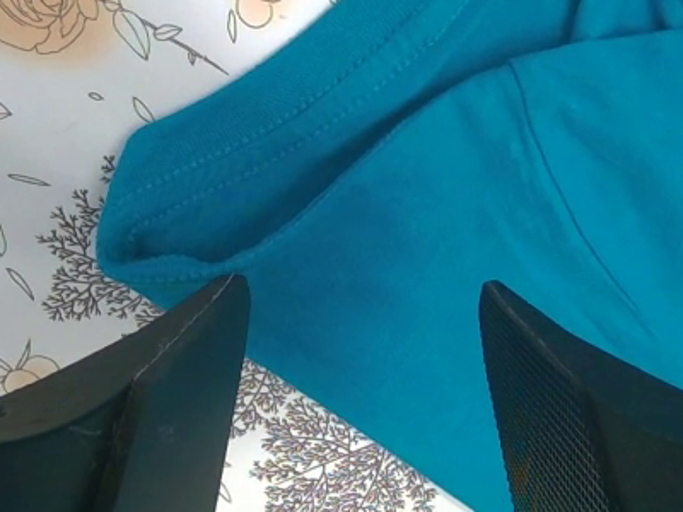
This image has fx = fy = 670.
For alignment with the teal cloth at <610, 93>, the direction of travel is right.
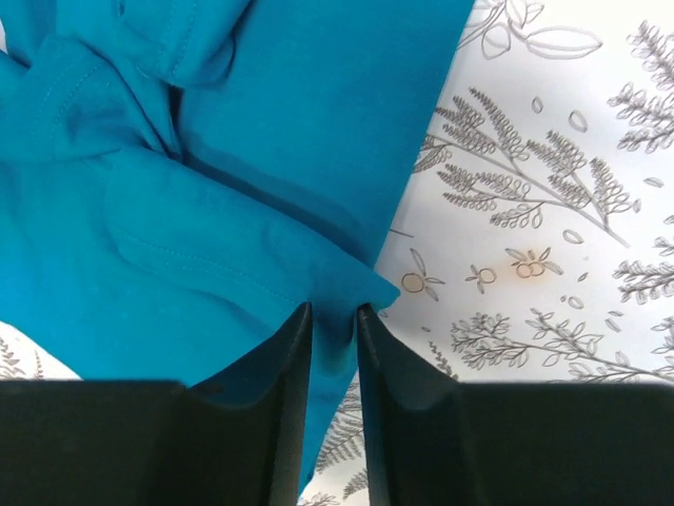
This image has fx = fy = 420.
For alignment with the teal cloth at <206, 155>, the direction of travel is left.
